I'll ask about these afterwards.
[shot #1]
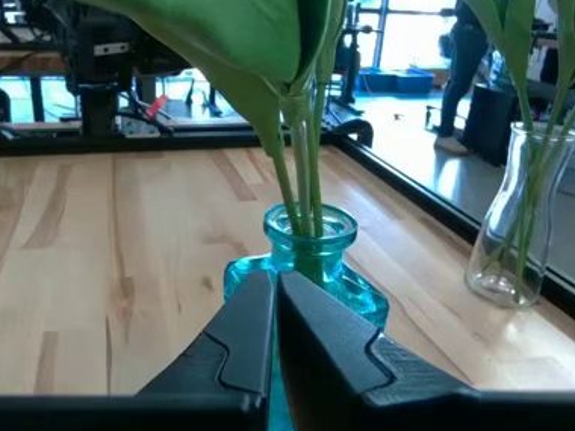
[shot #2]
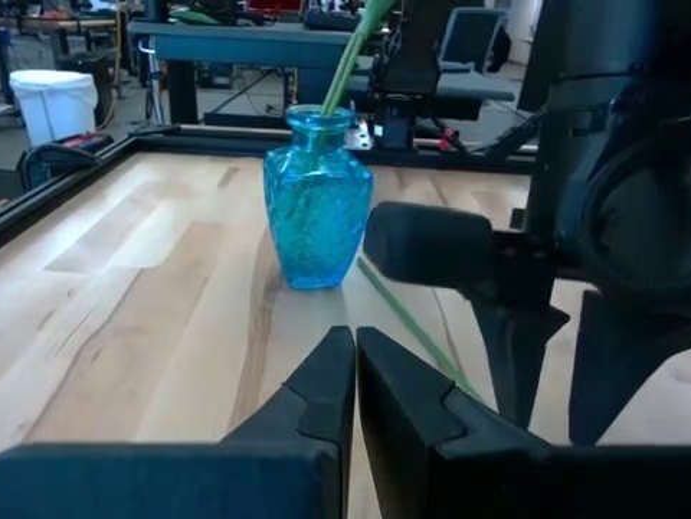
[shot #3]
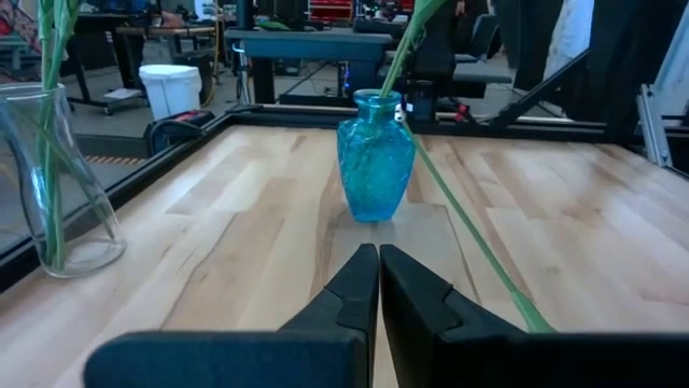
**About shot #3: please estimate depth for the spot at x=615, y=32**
Roughly 0.564 metres.

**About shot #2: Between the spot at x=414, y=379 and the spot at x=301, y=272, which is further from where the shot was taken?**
The spot at x=301, y=272.

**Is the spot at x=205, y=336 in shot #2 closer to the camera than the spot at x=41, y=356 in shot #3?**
No.

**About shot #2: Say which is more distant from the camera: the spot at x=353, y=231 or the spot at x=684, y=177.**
The spot at x=353, y=231.

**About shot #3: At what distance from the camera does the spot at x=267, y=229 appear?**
Roughly 0.346 metres.

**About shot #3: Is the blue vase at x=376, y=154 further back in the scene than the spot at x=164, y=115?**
No.

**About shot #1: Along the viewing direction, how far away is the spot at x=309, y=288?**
Roughly 0.096 metres.

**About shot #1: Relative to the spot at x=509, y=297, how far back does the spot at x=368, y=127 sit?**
Roughly 0.383 metres.

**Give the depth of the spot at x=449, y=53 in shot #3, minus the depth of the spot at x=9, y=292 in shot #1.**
0.204 metres.

